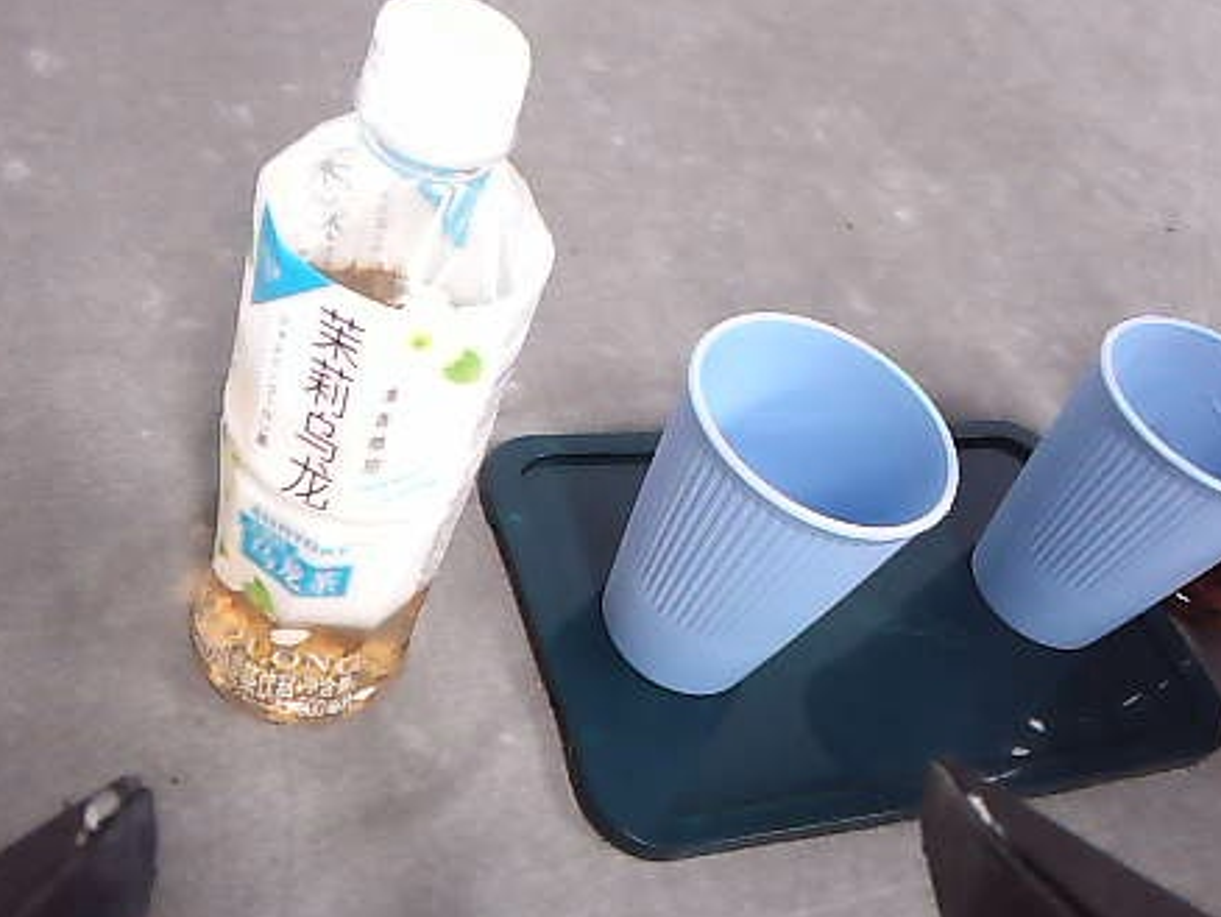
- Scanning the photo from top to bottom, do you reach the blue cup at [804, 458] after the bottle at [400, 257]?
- Yes.
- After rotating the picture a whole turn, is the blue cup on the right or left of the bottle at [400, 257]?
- Right.
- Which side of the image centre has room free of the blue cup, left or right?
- Left.
